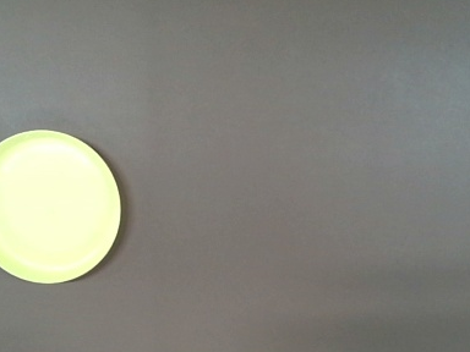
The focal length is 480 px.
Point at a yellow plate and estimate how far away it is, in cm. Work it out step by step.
Pixel: (42, 198)
Endpoints: (44, 131), (44, 282)
Apparent size = 282 − 131 = 151 px
Real size ≈ 18.4 cm
Depth = focal length × real size ÷ apparent size = 480 × 18.4 ÷ 151 = 58.5 cm
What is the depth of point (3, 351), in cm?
60.7
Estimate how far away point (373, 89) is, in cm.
55.4
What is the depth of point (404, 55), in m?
0.548
